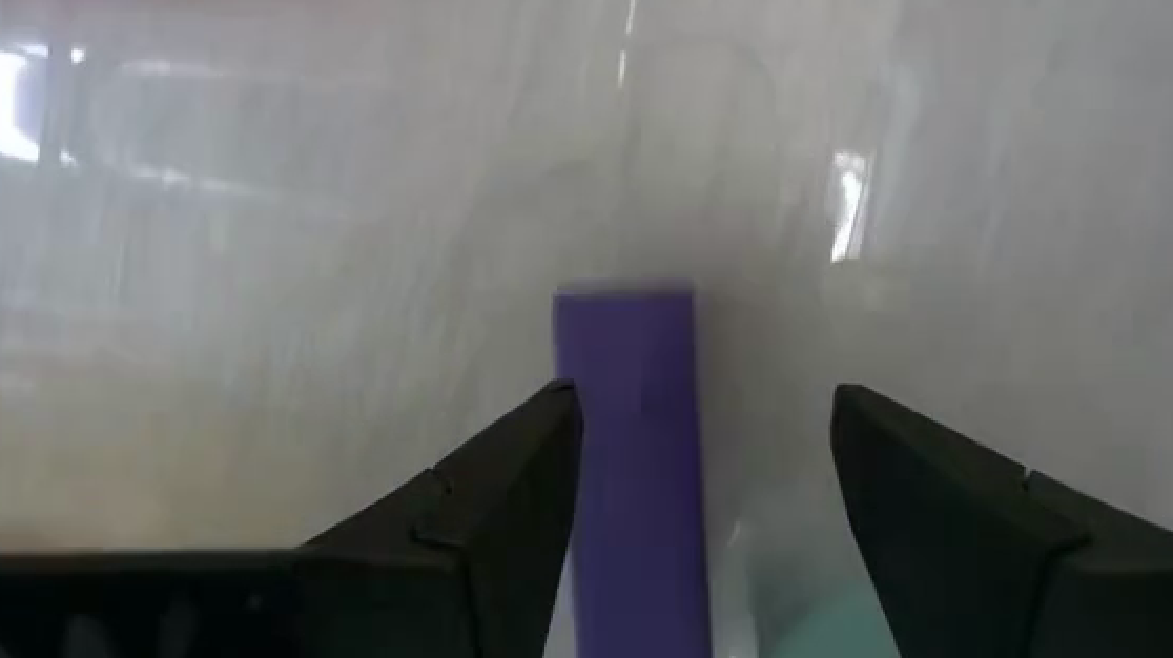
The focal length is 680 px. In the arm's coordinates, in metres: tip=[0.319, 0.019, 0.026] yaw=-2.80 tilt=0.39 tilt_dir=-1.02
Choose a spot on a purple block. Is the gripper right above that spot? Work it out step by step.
Purple block: at (631, 457)
Going straight down, the gripper lands at: (710, 403)
Error right in the image ≈ -0.012 m
Error up in the image ≈ -0.008 m
Image right, in the arm's axes = (cos(yaw), sin(yaw)) = (cos(-2.80), sin(-2.80)) = (-0.942, -0.335)
Image up, in the arm's axes = (-sin(yaw), cos(yaw)) = (0.335, -0.942)
Move = error right × image right + error up × image up = -0.012 × (-0.942, -0.335) + (-0.008) × (0.335, -0.942) = (0.009, 0.012) m
New position = tip + move = (0.319, 0.019) + (0.009, 0.012) = (0.328, 0.031) m
Distance to move = √(0.009² + 0.012²) = 0.015 m
Lined up (within 0.02 m)? 0.015 < 0.02, so yes
